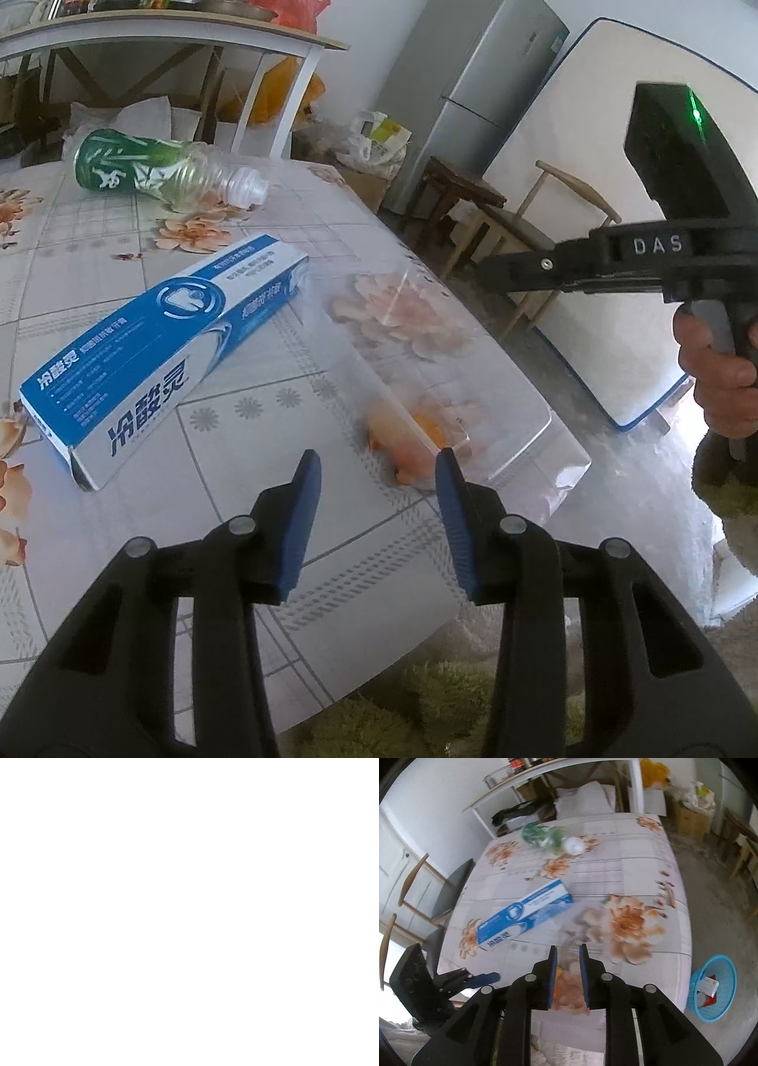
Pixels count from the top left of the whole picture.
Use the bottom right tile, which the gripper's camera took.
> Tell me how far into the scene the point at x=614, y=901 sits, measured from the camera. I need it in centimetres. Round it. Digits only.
24
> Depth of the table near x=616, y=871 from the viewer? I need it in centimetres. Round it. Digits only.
27
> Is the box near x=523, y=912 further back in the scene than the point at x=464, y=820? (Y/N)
N
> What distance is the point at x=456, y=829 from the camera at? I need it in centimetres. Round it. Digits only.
99
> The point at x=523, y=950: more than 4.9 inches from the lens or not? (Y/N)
Y
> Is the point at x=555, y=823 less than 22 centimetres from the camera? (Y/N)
N
